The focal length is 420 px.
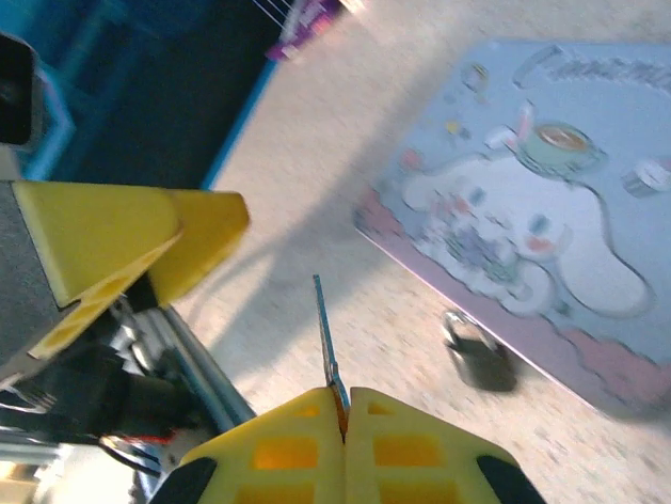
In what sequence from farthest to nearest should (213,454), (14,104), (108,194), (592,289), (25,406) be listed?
(25,406) > (14,104) > (592,289) > (108,194) > (213,454)

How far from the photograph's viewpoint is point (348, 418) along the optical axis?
7.6 centimetres

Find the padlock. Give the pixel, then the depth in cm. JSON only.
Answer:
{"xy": [481, 358], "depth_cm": 20.8}

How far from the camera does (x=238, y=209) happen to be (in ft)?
0.581

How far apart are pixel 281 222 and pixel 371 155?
0.132 m

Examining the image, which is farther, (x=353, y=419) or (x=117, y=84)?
(x=117, y=84)

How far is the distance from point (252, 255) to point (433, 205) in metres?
0.309

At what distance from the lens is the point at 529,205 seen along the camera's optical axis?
17.1cm

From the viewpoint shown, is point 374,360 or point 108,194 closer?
point 108,194

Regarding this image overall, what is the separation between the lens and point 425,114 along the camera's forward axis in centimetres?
24.1

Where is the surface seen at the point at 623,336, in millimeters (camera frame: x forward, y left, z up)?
(129, -91, -27)

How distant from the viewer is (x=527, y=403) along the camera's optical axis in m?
0.211

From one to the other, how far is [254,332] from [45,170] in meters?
0.441

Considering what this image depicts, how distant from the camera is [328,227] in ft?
1.301

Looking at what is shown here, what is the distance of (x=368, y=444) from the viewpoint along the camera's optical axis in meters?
0.068

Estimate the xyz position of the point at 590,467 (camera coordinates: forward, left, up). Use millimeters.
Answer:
(182, -113, -95)

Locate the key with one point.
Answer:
[326, 337]

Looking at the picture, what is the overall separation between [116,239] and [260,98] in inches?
24.20

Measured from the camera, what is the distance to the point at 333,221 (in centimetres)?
39.6
